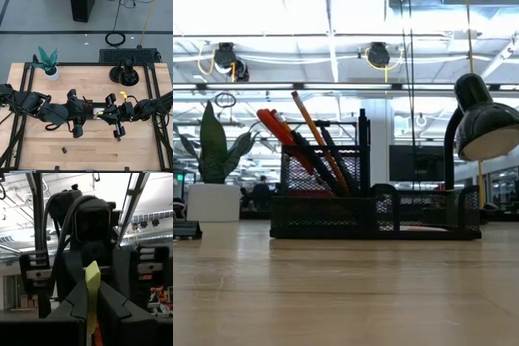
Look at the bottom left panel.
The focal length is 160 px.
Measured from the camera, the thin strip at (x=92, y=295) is 0.09 m away.
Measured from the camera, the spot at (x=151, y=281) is 0.22 m away.
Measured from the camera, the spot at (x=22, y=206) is 3.19 m away.
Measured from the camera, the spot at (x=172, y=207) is 3.83 m away.
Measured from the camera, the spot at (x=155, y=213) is 3.86 m away.
